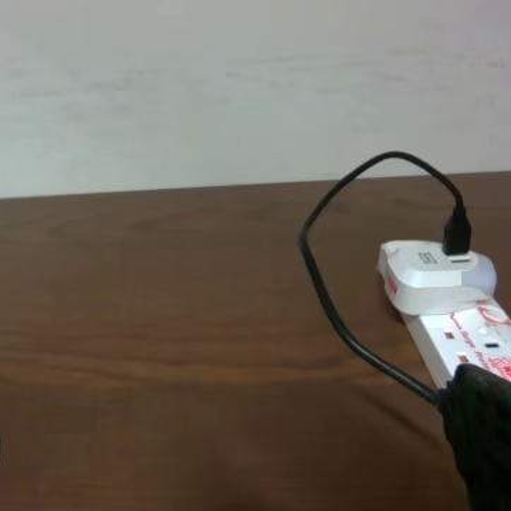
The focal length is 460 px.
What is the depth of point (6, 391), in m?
0.33
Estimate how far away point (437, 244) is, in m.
0.34
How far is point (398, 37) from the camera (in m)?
0.51
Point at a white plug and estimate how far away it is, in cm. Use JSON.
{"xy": [437, 283], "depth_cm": 31.2}
